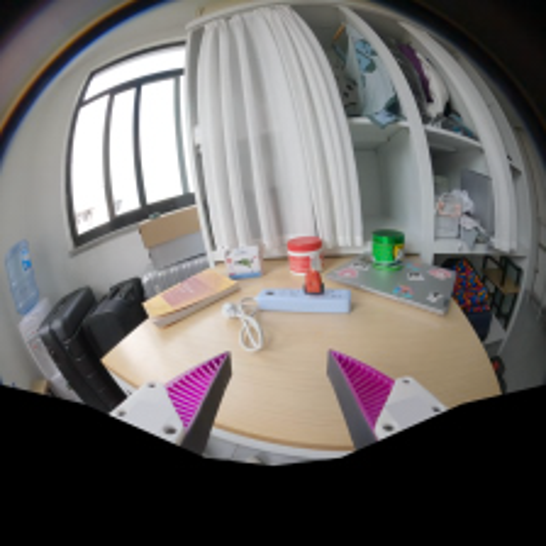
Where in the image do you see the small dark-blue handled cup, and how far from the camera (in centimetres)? not in this picture
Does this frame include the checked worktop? no
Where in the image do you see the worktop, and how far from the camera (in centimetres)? (281, 354), 31 centimeters
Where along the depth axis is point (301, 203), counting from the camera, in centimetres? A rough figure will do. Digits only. 61
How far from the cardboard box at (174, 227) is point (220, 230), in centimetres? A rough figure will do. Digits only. 38
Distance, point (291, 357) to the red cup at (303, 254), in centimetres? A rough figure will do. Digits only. 31
